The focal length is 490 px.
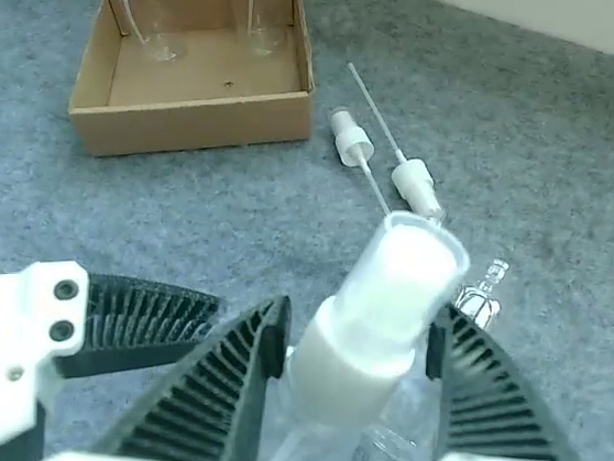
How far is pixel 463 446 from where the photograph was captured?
0.08 m

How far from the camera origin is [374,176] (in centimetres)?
31.8

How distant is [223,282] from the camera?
0.28 metres

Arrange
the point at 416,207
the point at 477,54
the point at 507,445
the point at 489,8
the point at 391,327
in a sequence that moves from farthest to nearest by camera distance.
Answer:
the point at 489,8
the point at 477,54
the point at 416,207
the point at 391,327
the point at 507,445

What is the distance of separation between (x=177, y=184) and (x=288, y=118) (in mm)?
82

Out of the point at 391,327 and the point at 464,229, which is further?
the point at 464,229

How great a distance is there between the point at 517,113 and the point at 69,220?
0.996ft

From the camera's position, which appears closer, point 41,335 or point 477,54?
point 41,335

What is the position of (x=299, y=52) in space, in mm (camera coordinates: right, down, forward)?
(-5, -129, 357)

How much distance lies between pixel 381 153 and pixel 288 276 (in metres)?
0.11

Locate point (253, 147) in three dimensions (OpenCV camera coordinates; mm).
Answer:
(-36, -55, 334)

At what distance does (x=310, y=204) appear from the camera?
30.7cm

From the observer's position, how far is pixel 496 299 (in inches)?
10.58

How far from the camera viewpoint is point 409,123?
342 millimetres

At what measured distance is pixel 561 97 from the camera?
0.35m

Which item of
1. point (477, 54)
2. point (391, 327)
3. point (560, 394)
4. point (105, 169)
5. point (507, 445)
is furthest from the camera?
point (477, 54)

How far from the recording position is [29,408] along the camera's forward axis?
0.11m

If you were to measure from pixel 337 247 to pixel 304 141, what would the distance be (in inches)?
3.41

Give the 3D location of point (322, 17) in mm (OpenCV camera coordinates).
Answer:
(13, -178, 410)

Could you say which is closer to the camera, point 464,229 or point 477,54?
point 464,229

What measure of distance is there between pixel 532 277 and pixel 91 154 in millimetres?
284

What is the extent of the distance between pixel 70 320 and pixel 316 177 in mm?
212

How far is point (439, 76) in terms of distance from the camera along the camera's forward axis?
0.37 metres
